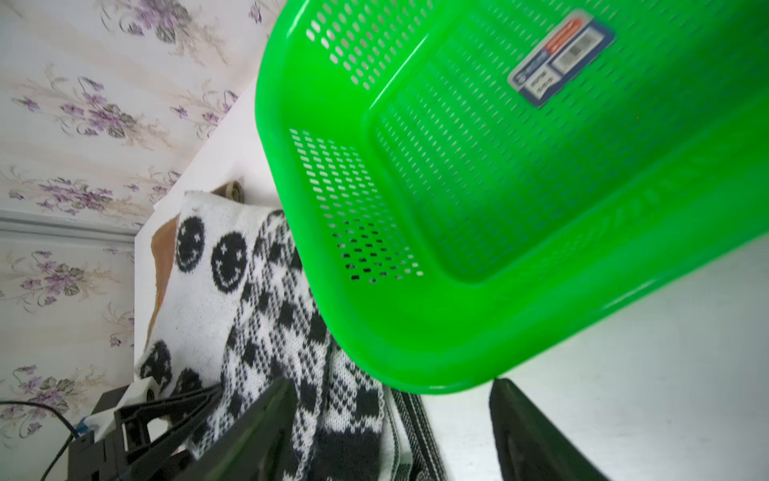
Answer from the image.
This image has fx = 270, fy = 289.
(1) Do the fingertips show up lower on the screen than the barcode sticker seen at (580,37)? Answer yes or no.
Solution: yes
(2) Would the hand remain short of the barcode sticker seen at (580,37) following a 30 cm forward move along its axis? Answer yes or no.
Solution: no
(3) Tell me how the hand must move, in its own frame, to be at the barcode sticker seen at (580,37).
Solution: 12.7 cm to the right, 12.0 cm up and 15.3 cm forward
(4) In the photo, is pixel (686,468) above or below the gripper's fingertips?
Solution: below
